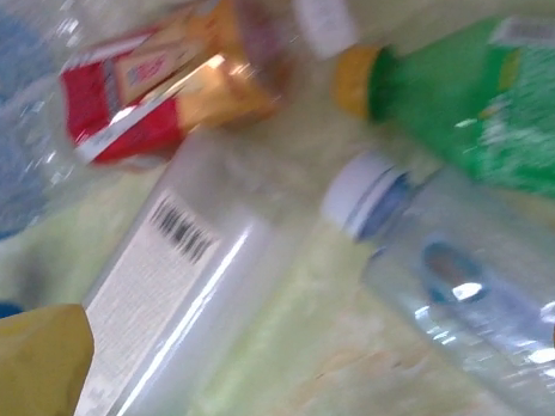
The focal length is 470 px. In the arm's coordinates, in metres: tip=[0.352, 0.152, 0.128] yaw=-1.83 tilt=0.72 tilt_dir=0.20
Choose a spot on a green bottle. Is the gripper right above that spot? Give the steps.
Green bottle: at (537, 111)
Spot straight below the gripper: (395, 286)
Offset right in the picture ≈ 0.048 m
Offset up in the picture ≈ 0.052 m
Picture right, in the arm's axes = (cos(yaw), sin(yaw)) = (cos(-1.83), sin(-1.83)) = (-0.256, -0.967)
Picture up, in the arm's axes = (-sin(yaw), cos(yaw)) = (0.967, -0.256)
Move = offset right × picture right + offset up × picture up = 0.048 × (-0.256, -0.967) + 0.052 × (0.967, -0.256) = (0.038, -0.060) m
New position = tip + move = (0.352, 0.152) + (0.038, -0.060) = (0.390, 0.092) m
Length of the move = √(0.038² + (-0.060)²) = 0.071 m
Lined up (within 0.02 m)? 0.071 ≥ 0.02, so no
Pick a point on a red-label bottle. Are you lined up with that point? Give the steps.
Red-label bottle: at (165, 87)
Spot straight below the gripper: (395, 286)
Offset right in the picture ≈ -0.086 m
Offset up in the picture ≈ 0.078 m
Picture right, in the arm's axes = (cos(yaw), sin(yaw)) = (cos(-1.83), sin(-1.83)) = (-0.256, -0.967)
Picture up, in the arm's axes = (-sin(yaw), cos(yaw)) = (0.967, -0.256)
Move = offset right × picture right + offset up × picture up = -0.086 × (-0.256, -0.967) + 0.078 × (0.967, -0.256) = (0.097, 0.063) m
New position = tip + move = (0.352, 0.152) + (0.097, 0.063) = (0.449, 0.215) m
Length of the move = √(0.097² + 0.063²) = 0.116 m
Lined up (within 0.02 m)? 0.116 ≥ 0.02, so no
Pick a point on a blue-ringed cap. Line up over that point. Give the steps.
Blue-ringed cap: at (465, 295)
Spot straight below the gripper: (395, 286)
Offset right in the picture ≈ 0.022 m
Offset up in the picture ≈ -0.002 m
Picture right, in the arm's axes = (cos(yaw), sin(yaw)) = (cos(-1.83), sin(-1.83)) = (-0.256, -0.967)
Picture up, in the arm's axes = (-sin(yaw), cos(yaw)) = (0.967, -0.256)
Move = offset right × picture right + offset up × picture up = 0.022 × (-0.256, -0.967) + (-0.002) × (0.967, -0.256) = (-0.008, -0.021) m
New position = tip + move = (0.352, 0.152) + (-0.008, -0.021) = (0.344, 0.131) m
Length of the move = √((-0.008)² + (-0.021)²) = 0.022 m
Lined up before moving (within 0.02 m)? 0.022 ≥ 0.02, so no
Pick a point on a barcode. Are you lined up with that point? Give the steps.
Barcode: at (183, 228)
Spot straight below the gripper: (395, 286)
Offset right in the picture ≈ -0.075 m
Offset up in the picture ≈ 0.021 m
Picture right, in the arm's axes = (cos(yaw), sin(yaw)) = (cos(-1.83), sin(-1.83)) = (-0.256, -0.967)
Picture up, in the arm's axes = (-sin(yaw), cos(yaw)) = (0.967, -0.256)
Move = offset right × picture right + offset up × picture up = -0.075 × (-0.256, -0.967) + 0.021 × (0.967, -0.256) = (0.040, 0.067) m
New position = tip + move = (0.352, 0.152) + (0.040, 0.067) = (0.392, 0.219) m
Length of the move = √(0.040² + 0.067²) = 0.078 m
Lined up (within 0.02 m)? 0.078 ≥ 0.02, so no
